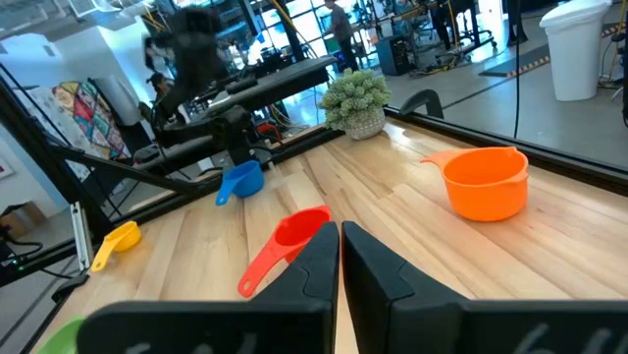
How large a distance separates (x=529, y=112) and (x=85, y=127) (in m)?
5.255

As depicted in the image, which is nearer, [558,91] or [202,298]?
[202,298]

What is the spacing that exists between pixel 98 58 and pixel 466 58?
5340 mm

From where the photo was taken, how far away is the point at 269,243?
380 millimetres

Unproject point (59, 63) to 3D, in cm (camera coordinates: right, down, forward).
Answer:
(-359.0, -163.6, 448.9)

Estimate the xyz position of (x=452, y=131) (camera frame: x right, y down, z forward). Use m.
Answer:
(0.247, -0.082, 0.552)

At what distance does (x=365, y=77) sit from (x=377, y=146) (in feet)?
0.480

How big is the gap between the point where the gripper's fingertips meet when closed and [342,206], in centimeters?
38.0

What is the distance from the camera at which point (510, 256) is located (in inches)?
11.68

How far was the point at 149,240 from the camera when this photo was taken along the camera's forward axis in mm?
642

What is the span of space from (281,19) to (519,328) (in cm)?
135.0

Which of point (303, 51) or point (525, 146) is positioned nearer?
point (525, 146)

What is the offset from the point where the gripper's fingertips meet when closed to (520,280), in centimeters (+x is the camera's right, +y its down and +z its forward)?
(17.0, 7.0, 16.2)

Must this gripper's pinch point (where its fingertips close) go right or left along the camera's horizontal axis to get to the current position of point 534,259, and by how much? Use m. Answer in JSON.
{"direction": "right", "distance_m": 0.192}

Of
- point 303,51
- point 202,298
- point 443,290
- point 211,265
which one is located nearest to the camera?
point 443,290

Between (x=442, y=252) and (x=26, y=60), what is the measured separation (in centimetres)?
557.7

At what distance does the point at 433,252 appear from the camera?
337 millimetres

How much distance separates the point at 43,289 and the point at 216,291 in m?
0.461

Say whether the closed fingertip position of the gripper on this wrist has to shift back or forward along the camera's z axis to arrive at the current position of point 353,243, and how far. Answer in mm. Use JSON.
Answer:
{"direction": "back", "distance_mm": 22}

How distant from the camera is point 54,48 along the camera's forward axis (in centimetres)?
442.0

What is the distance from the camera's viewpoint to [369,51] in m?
5.332

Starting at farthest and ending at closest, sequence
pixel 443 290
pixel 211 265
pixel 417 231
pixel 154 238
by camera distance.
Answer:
pixel 154 238, pixel 211 265, pixel 417 231, pixel 443 290

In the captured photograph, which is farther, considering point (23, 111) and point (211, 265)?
point (23, 111)

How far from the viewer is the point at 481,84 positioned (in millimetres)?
3372

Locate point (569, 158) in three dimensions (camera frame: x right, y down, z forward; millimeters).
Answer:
(305, -23, 371)

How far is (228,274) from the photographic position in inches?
17.23

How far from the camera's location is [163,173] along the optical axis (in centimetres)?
102.9
